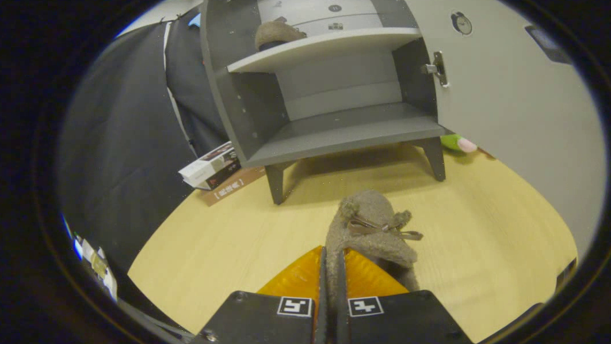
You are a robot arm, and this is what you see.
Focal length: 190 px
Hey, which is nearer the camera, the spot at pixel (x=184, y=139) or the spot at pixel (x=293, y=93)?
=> the spot at pixel (x=293, y=93)
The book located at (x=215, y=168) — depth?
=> 50.7 centimetres
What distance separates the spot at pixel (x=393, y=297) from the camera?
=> 5.9 centimetres
